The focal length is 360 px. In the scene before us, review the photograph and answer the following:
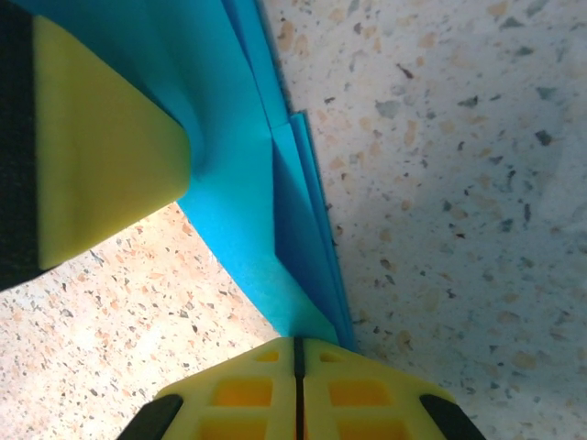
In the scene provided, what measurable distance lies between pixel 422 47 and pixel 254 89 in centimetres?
3.5

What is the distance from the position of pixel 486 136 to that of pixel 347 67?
0.097 feet

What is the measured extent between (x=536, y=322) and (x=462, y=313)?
1.3cm

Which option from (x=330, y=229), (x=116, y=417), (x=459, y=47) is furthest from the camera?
(x=116, y=417)

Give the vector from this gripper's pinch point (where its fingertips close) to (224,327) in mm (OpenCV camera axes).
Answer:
(-22, -4, 13)

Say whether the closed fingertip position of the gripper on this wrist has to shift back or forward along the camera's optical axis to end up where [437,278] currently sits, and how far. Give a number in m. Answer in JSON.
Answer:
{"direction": "back", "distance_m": 0.017}

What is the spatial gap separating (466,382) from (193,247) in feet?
0.25

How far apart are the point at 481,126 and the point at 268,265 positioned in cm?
5.5

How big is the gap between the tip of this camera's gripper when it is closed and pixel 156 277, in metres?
0.05

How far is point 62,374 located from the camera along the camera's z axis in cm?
15.3

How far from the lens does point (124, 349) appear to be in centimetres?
12.9

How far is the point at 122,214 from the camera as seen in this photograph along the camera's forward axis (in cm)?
6.4

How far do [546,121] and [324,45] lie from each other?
0.04 meters

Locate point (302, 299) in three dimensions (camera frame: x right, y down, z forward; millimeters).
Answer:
(2, 19, 88)

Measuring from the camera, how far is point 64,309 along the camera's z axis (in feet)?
0.45

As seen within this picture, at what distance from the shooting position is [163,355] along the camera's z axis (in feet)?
0.40

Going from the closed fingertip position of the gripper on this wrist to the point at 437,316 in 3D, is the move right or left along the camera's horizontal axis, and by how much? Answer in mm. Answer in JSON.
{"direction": "right", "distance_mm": 30}

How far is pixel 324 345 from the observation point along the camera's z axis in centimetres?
8.4

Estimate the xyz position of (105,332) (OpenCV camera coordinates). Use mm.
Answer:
(-69, 40, 131)

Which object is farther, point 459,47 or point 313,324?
point 313,324

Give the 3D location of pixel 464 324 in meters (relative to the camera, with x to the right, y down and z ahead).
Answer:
(0.037, 0.022, 0.077)

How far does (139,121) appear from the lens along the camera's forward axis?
0.07m

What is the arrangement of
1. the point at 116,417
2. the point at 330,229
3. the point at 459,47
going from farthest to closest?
the point at 116,417, the point at 330,229, the point at 459,47

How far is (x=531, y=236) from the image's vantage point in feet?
0.22

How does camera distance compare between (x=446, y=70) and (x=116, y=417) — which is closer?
(x=446, y=70)

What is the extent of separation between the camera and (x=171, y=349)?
0.12m

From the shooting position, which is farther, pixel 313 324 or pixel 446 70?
pixel 313 324
